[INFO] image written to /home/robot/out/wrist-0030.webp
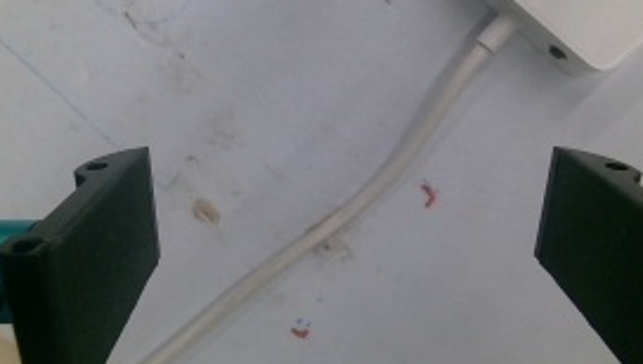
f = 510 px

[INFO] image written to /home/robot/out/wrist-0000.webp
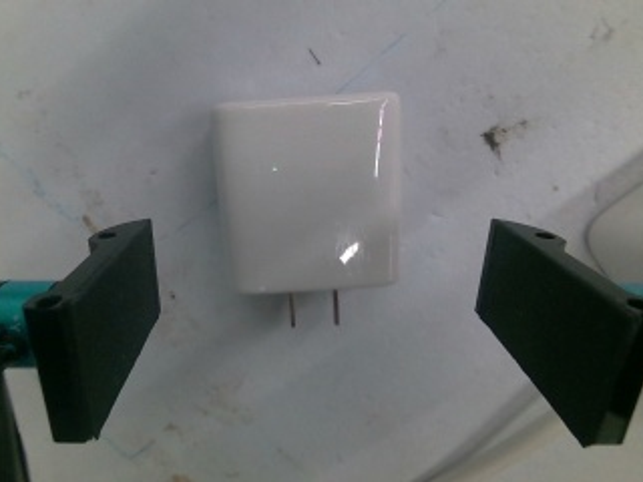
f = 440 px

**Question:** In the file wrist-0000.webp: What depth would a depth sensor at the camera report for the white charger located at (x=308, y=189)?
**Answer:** 11.6 cm

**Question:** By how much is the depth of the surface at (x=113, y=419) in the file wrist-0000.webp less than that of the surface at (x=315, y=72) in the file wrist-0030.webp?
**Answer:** 9.9 cm

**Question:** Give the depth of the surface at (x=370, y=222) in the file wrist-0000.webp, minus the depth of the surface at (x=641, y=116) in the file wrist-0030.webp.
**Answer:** -11.0 cm

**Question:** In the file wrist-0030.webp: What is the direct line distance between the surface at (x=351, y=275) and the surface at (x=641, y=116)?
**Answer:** 15.0 cm

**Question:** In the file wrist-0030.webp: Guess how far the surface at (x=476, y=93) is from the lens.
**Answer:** 23.8 cm

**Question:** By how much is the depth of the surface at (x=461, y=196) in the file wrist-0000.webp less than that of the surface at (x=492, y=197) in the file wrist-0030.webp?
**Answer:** 10.9 cm

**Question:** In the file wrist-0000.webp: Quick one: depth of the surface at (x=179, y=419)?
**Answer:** 14.9 cm

